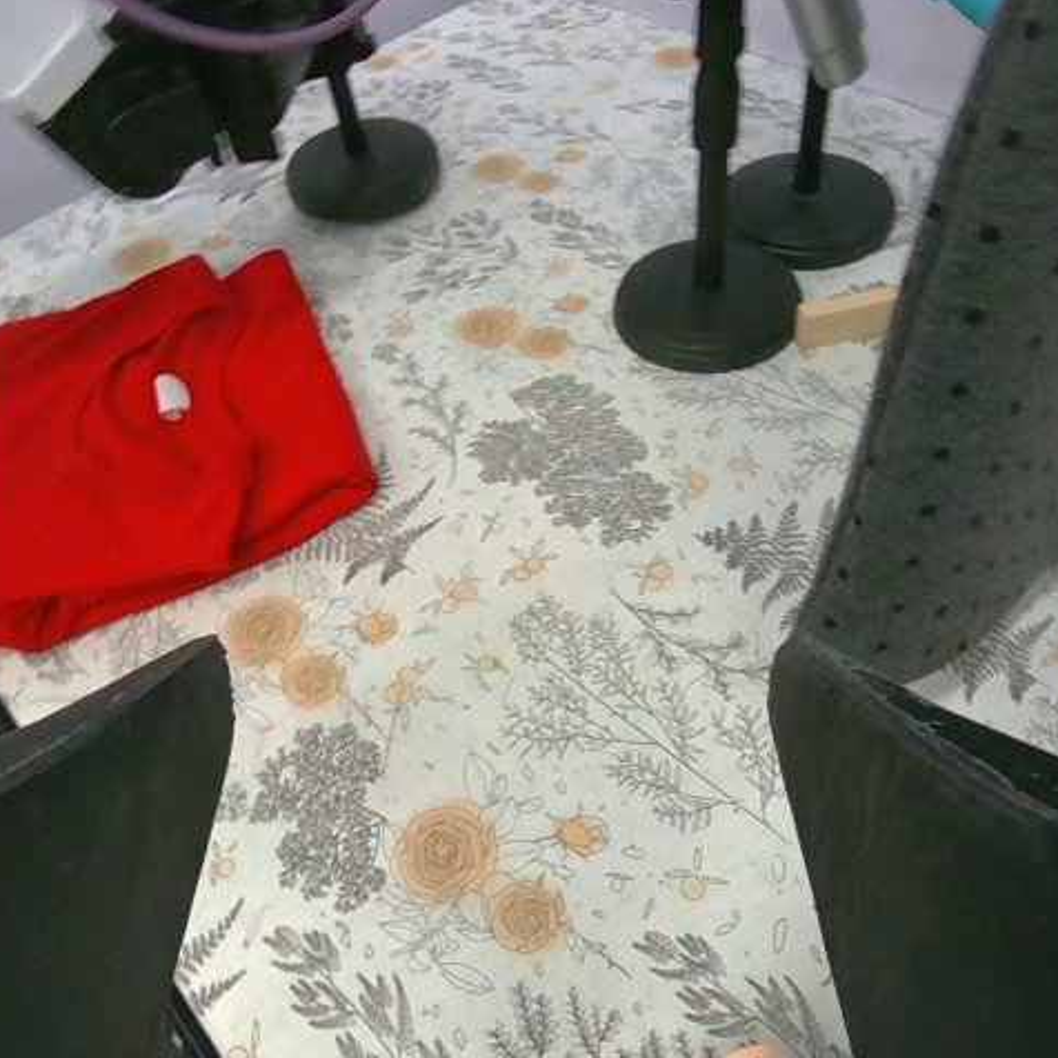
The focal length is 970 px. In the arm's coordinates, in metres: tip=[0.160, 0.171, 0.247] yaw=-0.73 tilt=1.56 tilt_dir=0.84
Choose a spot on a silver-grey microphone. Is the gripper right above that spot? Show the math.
Silver-grey microphone: pixel (839, 58)
Spot straight below the gripper: (607, 1025)
Offset right in the picture ≈ 0.149 m
Offset up in the picture ≈ 0.387 m
Picture right, in the arm's axes = (cos(yaw), sin(yaw)) = (cos(-0.73), sin(-0.73)) = (0.745, -0.667)
Picture up, in the arm's axes = (-sin(yaw), cos(yaw)) = (0.667, 0.745)
Move = offset right × picture right + offset up × picture up = 0.149 × (0.745, -0.667) + 0.387 × (0.667, 0.745) = (0.369, 0.189) m
Goal = tip + move = (0.160, 0.171) + (0.369, 0.189) = (0.529, 0.360) m
Length of the move = √(0.369² + 0.189²) = 0.415 m
Lined up (within 0.02 m)? 0.415 ≥ 0.02, so no
